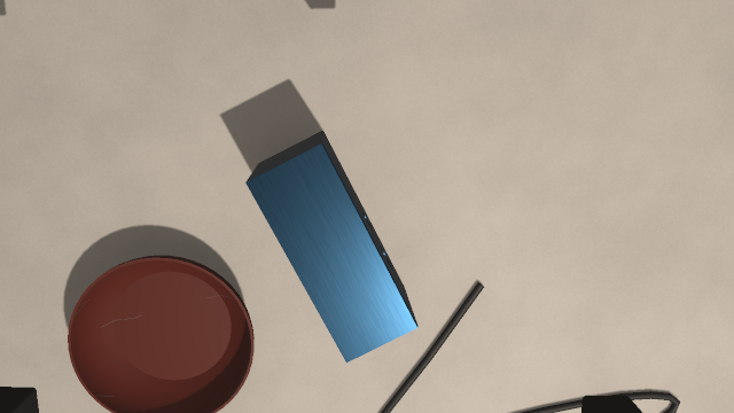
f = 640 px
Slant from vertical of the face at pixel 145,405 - 27 degrees
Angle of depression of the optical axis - 77 degrees
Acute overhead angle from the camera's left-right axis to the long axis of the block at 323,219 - 63 degrees
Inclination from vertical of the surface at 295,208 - 90 degrees
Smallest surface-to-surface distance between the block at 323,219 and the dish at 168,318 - 3 centimeters
